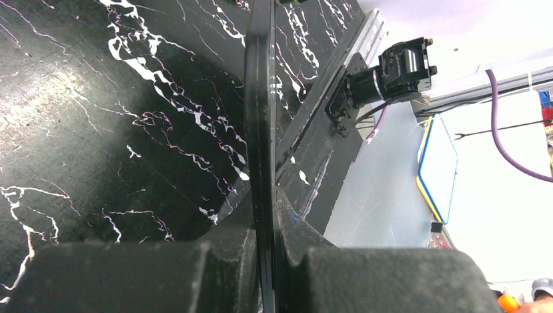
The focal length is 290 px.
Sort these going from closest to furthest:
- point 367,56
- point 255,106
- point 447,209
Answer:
1. point 255,106
2. point 367,56
3. point 447,209

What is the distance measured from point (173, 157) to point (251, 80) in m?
0.245

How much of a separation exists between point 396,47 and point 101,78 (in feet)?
1.380

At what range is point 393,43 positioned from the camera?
758mm

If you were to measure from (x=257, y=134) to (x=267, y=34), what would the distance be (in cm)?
2.4

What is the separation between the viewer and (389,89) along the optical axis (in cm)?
47.9

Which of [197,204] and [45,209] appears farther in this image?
[197,204]

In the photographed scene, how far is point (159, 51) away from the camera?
29.5cm

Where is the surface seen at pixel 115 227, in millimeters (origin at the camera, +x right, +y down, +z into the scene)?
(-138, 61, 242)

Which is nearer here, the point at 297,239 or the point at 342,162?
the point at 297,239

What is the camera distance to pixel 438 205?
811mm

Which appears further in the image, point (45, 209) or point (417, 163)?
point (417, 163)

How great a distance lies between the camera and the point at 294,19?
47.3 cm

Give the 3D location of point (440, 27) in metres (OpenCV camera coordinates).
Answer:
(0.384, -0.303, 0.680)

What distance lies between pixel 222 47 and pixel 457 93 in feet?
2.229

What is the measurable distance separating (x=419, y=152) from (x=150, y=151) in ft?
2.401

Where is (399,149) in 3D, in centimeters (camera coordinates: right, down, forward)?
(29.5, -1.8, 70.0)

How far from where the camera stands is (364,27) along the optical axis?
659 mm

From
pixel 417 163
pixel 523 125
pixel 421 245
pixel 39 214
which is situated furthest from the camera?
pixel 523 125

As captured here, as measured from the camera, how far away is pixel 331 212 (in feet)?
1.522

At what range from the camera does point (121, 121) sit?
10.18 inches

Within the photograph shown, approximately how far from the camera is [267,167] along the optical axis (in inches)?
2.97

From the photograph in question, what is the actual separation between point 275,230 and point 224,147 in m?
0.260
